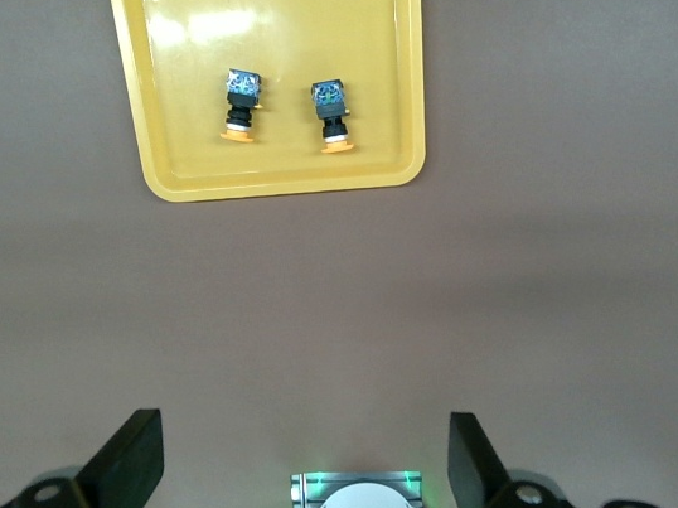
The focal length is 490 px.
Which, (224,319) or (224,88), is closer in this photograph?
(224,88)

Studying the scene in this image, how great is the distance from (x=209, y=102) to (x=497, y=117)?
1.135 ft

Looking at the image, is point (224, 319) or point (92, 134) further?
point (224, 319)

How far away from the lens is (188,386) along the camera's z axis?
27.31 inches

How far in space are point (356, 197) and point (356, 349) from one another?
21.2 centimetres

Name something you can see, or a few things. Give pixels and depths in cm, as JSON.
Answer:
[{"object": "yellow tray", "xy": [279, 180], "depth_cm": 58.8}]

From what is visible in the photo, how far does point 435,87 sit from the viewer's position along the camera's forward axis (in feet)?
1.88

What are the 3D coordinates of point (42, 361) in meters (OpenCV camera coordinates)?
(-0.415, 0.150, 0.683)

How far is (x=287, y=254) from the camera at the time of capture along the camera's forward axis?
25.01 inches

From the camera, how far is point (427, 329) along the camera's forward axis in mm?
665

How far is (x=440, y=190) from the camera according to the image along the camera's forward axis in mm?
610

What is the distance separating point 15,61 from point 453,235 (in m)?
0.57

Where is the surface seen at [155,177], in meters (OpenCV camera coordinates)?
(-0.219, -0.092, 0.583)

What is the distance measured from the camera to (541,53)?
0.56 meters

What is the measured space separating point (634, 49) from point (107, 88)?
624mm

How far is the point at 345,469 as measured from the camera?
0.73m

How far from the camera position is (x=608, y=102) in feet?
1.89

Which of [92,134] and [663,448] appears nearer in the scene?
[92,134]
